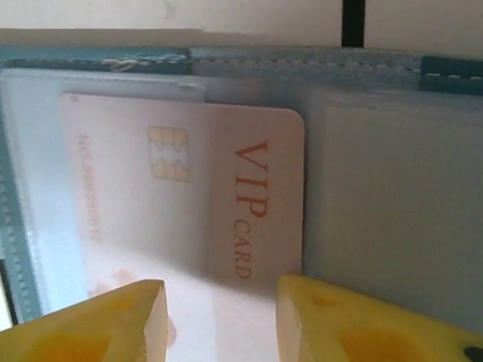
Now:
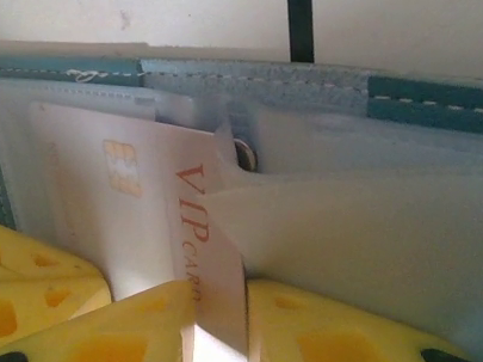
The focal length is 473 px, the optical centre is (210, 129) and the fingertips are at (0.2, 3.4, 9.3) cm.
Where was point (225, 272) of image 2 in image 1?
[281, 247]
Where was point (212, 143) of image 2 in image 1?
[281, 118]
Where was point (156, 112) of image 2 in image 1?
[206, 97]
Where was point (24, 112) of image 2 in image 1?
[49, 104]
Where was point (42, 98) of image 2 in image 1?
[71, 88]
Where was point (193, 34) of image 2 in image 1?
[244, 22]
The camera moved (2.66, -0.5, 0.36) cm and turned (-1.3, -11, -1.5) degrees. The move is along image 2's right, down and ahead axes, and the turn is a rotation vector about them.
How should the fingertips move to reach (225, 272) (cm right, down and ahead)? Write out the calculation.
In image 1: (281, 247)
Lens distortion: small
Corrected for the turn = (281, 247) rotated by (1.3, 11, 1.5) degrees = (374, 244)
Disparity in x = 374 - 225 = 149 px
Pixels from centre = 374 - 210 = 164 px
Depth = (focal length * move right - pixels from centre * move ahead) / disparity = (473 * 2.66 - 164 * 0.36) / 149 = (1258.18 - 59.04) / 149 = 1199.14 / 149 = 8.0 cm
Right of the camera = (x - centre x) * depth / focal length = (225 - 210) * 8.0 / 473 = 0.3 cm
Down from the camera = (y - centre y) * depth / focal length = (272 - 129) * 8.0 / 473 = 2.4 cm
From the fingertips = (right, down, depth) - fingertips = (0.3, 2.4, 8.0) - (0.2, 3.4, 9.3) = (0.1, -1.0, -1.3) cm
Would closing now pinch that exact spot? maybe
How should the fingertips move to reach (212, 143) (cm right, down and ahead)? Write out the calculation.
In image 1: (281, 118)
Lens distortion: small
Corrected for the turn = (281, 118) rotated by (1.3, 11, 1.5) degrees = (378, 110)
Disparity in x = 378 - 212 = 166 px
Pixels from centre = 378 - 210 = 168 px
Depth = (focal length * move right - pixels from centre * move ahead) / disparity = (473 * 2.66 - 168 * 0.36) / 166 = (1258.18 - 60.48) / 166 = 1197.7 / 166 = 7.2 cm
Right of the camera = (x - centre x) * depth / focal length = (212 - 210) * 7.2 / 473 = 0.0 cm
Down from the camera = (y - centre y) * depth / focal length = (143 - 129) * 7.2 / 473 = 0.2 cm
From the fingertips = (right, down, depth) - fingertips = (0.0, 0.2, 7.2) - (0.2, 3.4, 9.3) = (-0.2, -3.2, -2.1) cm
Would closing now pinch that exact spot? no
